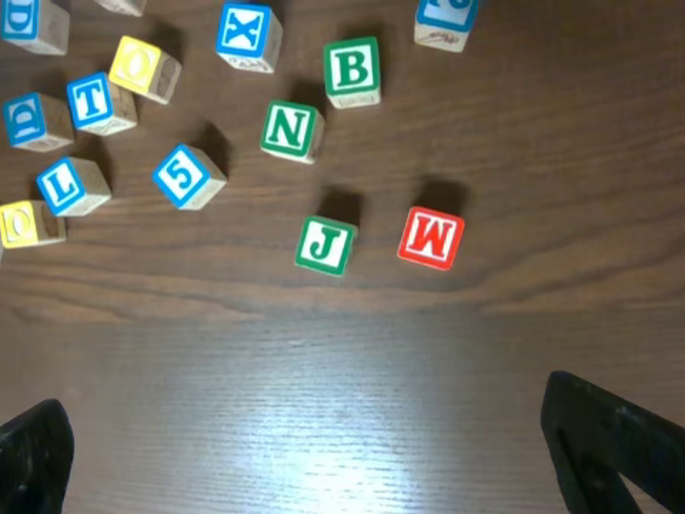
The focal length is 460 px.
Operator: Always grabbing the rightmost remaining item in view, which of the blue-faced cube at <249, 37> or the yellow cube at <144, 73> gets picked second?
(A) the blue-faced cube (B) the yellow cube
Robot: (B) the yellow cube
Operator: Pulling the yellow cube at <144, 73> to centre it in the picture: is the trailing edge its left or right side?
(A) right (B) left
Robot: (B) left
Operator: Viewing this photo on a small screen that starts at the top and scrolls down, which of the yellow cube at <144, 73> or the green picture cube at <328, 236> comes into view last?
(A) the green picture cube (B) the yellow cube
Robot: (A) the green picture cube
